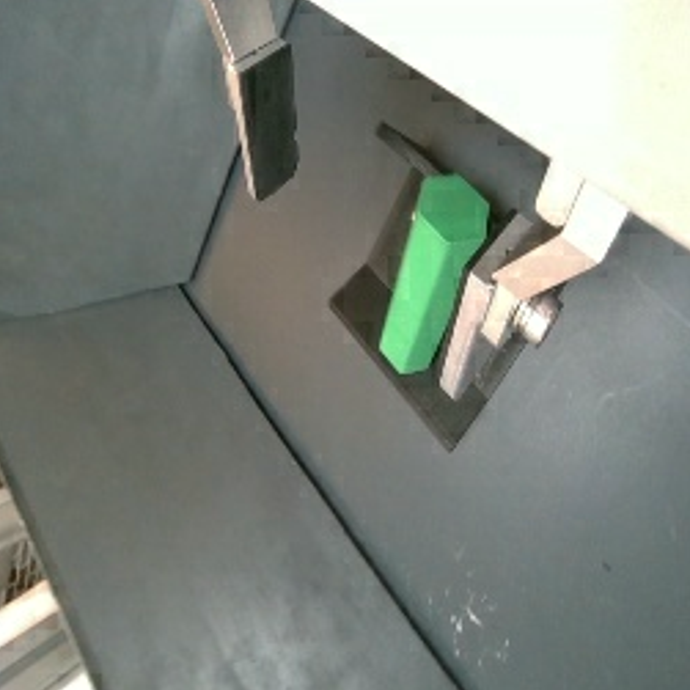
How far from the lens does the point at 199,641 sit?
0.339m

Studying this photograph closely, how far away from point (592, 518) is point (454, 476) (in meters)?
0.090

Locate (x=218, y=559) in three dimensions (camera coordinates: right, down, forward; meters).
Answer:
(-0.107, 0.137, 0.360)

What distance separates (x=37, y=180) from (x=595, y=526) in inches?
19.60

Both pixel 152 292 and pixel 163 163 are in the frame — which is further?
pixel 152 292

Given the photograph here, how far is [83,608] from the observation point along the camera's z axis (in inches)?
13.62

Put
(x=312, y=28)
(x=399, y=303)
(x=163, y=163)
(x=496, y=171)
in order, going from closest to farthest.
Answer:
(x=399, y=303) < (x=496, y=171) < (x=312, y=28) < (x=163, y=163)

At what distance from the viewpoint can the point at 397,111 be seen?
319 millimetres

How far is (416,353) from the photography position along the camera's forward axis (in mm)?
283

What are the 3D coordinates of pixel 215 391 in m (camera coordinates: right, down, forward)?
(-0.125, 0.034, 0.413)

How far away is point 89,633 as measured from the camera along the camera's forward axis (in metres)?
0.340

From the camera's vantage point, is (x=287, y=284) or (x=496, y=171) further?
(x=287, y=284)

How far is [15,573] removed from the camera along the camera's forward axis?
2.761 feet

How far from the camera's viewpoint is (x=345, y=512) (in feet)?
1.240

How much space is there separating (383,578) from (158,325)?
0.288 meters

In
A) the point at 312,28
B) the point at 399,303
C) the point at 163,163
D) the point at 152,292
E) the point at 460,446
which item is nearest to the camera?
the point at 399,303

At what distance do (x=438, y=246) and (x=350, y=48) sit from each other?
0.595 feet

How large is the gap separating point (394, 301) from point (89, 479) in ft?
1.011

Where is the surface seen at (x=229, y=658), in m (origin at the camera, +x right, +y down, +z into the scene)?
(-0.091, 0.186, 0.335)

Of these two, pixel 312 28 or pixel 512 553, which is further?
pixel 312 28

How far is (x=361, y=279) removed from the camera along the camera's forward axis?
33.0cm

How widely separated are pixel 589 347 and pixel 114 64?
397mm

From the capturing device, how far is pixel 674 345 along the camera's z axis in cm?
24.9
